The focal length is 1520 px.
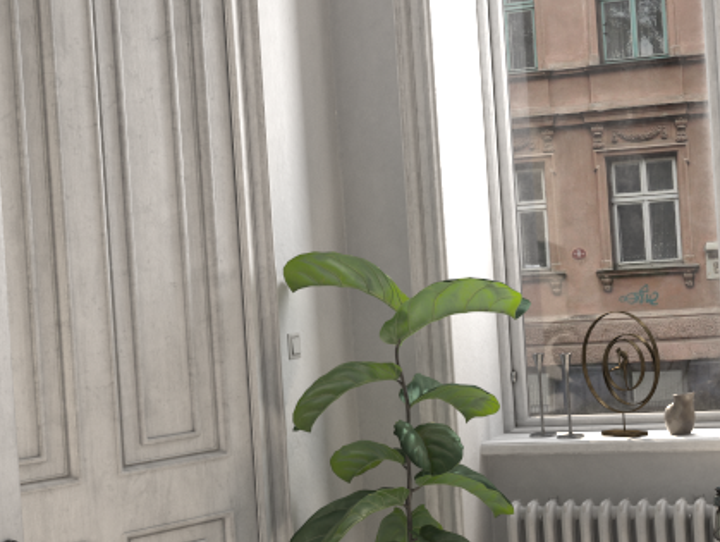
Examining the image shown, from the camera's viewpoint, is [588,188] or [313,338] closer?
[313,338]

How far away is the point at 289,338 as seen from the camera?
4768 millimetres

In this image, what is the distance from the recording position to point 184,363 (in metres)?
4.42

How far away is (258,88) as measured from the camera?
4603mm

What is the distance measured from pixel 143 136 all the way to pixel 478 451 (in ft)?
5.44

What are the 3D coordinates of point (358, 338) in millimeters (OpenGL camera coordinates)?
(-3, -226, -5183)

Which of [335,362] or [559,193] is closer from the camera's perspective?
[335,362]

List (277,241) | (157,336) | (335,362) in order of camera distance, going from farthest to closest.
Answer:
(335,362), (277,241), (157,336)

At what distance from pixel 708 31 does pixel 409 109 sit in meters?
1.07

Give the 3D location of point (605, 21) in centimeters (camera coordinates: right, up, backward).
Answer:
(87, 88, -531)

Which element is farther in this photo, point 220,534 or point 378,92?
point 378,92

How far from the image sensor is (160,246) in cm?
438

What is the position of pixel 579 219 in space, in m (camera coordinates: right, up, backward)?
(0.78, 0.18, -5.37)

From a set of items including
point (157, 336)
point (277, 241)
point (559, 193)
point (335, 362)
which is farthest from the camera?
point (559, 193)

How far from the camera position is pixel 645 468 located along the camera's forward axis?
16.6ft

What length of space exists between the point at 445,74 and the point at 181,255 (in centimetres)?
123

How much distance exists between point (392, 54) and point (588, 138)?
0.79 metres

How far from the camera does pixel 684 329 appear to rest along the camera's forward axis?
17.2 feet

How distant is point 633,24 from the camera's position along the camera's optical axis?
5.27m

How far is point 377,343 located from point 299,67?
953mm

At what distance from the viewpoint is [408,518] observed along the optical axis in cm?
461

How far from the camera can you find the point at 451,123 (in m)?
5.15

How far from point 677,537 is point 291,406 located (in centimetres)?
131
